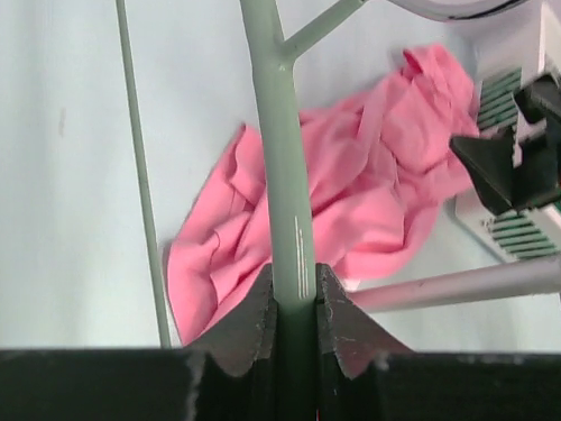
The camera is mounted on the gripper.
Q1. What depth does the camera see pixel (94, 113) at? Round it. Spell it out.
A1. thirty-eight centimetres

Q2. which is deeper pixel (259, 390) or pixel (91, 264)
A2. pixel (91, 264)

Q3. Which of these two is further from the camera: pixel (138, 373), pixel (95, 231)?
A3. pixel (95, 231)

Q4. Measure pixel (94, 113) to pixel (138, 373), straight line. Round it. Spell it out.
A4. thirty-nine centimetres

